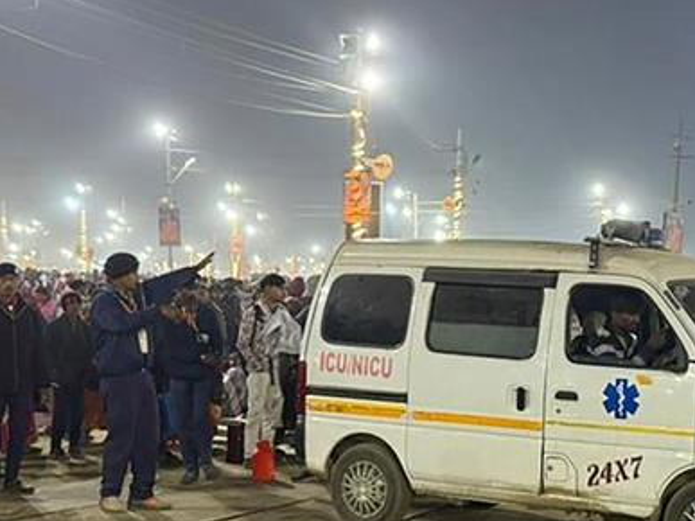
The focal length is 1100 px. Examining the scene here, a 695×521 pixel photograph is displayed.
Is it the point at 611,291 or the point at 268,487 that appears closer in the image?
the point at 611,291

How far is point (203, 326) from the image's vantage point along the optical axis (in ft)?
36.5

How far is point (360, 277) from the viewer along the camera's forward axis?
866cm

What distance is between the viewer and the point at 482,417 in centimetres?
796

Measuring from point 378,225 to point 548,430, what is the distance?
24840 mm

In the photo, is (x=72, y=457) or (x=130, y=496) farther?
(x=72, y=457)

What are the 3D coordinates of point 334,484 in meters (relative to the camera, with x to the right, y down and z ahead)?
(-0.10, 1.75, 8.64)

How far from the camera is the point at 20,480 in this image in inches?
411

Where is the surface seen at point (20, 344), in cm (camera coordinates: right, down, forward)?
(-301, 77, 995)

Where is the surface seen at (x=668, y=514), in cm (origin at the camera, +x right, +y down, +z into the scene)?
(210, 167, 739)

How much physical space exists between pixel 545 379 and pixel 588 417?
15.0 inches

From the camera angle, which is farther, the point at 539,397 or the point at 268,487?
the point at 268,487

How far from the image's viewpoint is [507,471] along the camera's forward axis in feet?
25.8

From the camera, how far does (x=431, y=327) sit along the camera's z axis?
826 cm

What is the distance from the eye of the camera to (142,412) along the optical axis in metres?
9.22

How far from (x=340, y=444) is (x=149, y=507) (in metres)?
1.84

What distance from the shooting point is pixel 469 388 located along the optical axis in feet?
26.3

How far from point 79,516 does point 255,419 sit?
2.90 meters

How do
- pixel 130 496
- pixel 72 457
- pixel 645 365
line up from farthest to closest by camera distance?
pixel 72 457, pixel 130 496, pixel 645 365

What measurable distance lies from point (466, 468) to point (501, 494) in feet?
1.04

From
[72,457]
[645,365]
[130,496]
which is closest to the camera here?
[645,365]

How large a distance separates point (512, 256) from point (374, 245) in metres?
1.17

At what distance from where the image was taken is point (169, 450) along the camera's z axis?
39.0 ft
